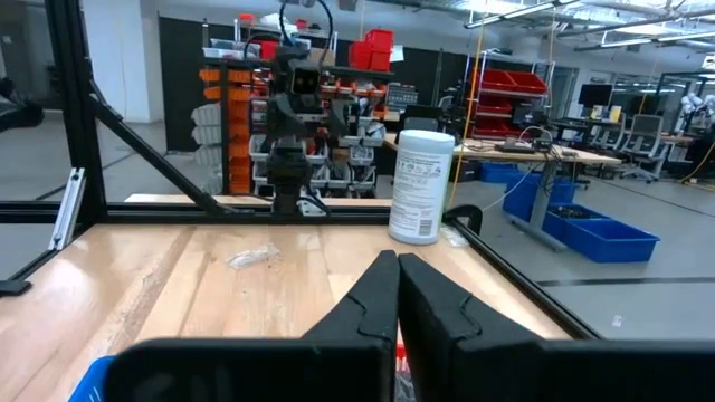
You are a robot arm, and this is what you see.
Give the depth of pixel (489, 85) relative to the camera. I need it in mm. 3758
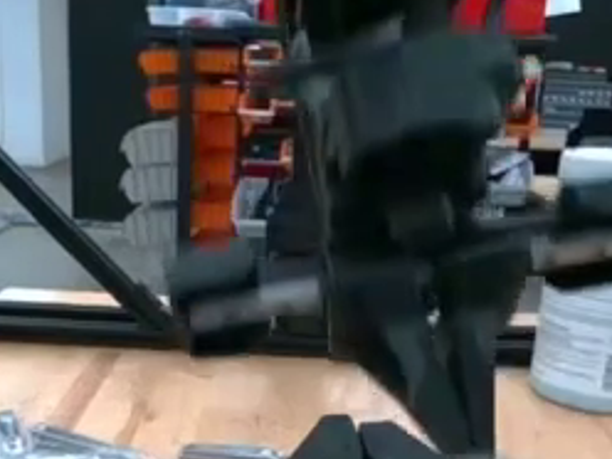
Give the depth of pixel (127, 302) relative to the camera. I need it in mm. 765
